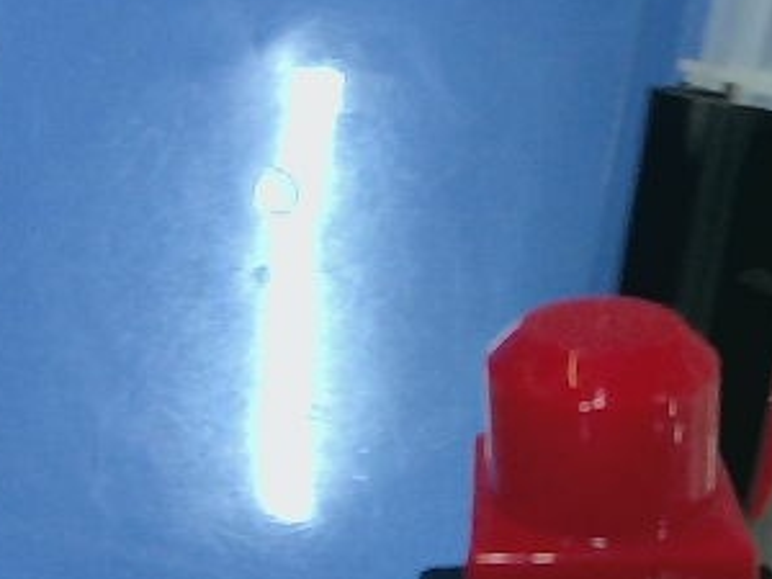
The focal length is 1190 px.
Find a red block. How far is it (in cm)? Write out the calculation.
Location: (613, 567)
Endpoints: (469, 560), (755, 560)
Size in pixels = 755 − 469 = 286 px
Actual size ≈ 3.2 cm
Distance from the camera = focal length × actual size / size in pixels = 1190 × 3.2 / 286 = 13.3 cm
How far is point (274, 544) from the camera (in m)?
0.421
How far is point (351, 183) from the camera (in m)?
0.394
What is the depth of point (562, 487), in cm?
13.7
